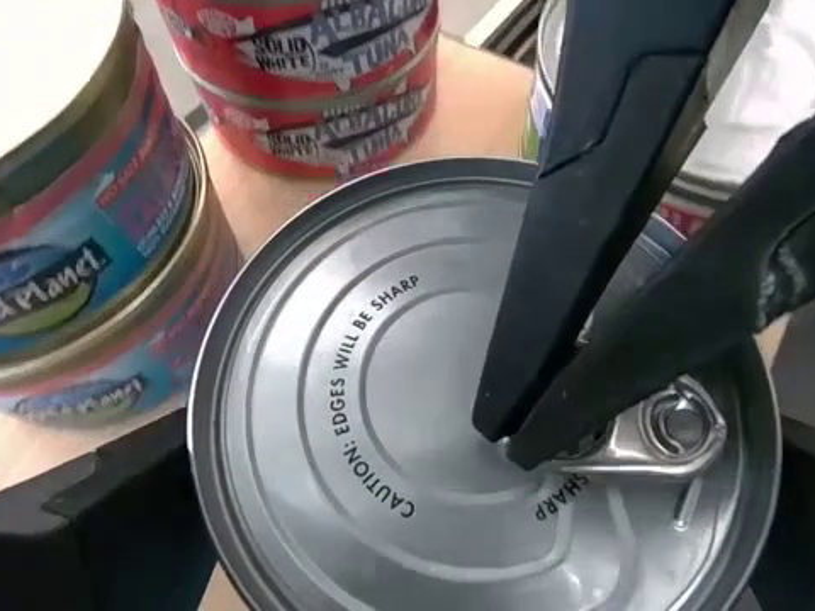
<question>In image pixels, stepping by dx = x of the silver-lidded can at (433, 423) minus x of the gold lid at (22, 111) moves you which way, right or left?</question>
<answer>right</answer>
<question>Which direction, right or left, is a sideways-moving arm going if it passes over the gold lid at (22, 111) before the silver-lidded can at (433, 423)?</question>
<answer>right</answer>
